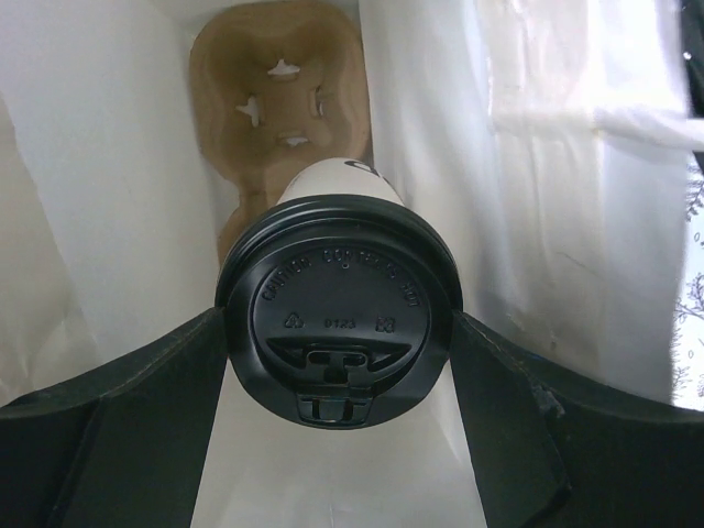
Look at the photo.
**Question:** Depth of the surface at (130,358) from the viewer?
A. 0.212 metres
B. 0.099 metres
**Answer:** B

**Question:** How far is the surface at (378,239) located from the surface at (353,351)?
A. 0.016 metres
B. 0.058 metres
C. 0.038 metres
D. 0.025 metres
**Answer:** C

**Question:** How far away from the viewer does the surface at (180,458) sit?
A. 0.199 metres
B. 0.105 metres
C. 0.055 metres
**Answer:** B

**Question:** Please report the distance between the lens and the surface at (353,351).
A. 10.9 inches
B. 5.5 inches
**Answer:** B

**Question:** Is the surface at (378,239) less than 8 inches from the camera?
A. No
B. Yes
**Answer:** B

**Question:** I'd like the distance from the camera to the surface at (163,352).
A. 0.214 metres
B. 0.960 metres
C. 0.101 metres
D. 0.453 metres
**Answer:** C

